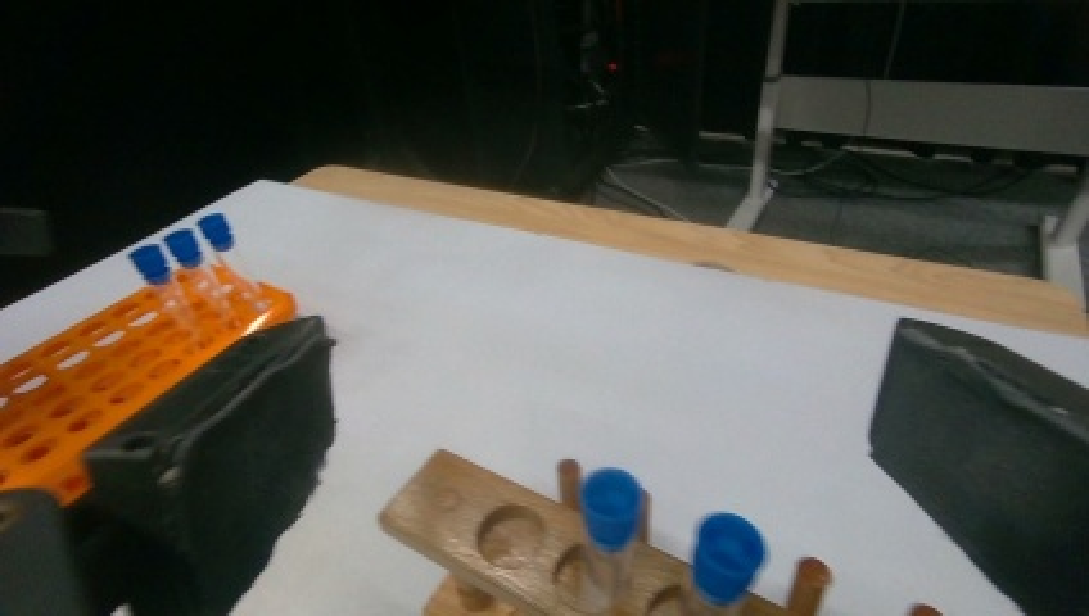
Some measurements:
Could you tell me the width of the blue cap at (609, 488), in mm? 14 mm
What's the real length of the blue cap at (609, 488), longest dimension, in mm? 21 mm
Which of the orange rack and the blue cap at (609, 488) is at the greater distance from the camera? The orange rack
